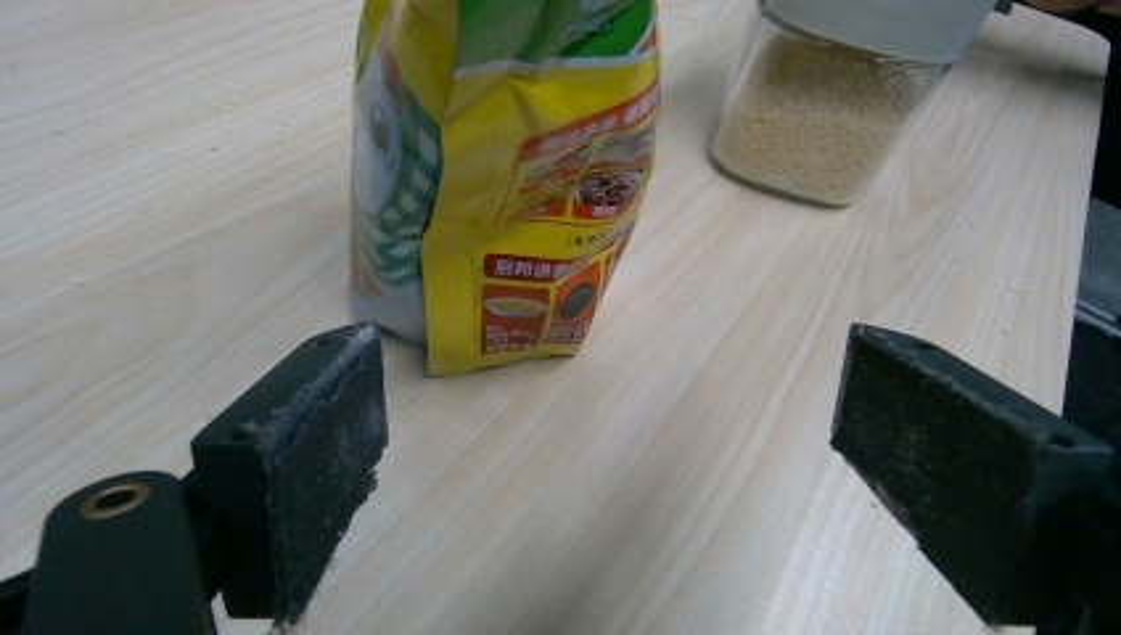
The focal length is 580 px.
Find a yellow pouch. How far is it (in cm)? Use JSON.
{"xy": [508, 85], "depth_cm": 9.2}
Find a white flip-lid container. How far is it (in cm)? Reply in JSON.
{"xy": [913, 30], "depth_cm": 18.5}
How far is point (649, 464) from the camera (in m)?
0.161
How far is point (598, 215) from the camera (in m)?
0.131
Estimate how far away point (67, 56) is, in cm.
24.4
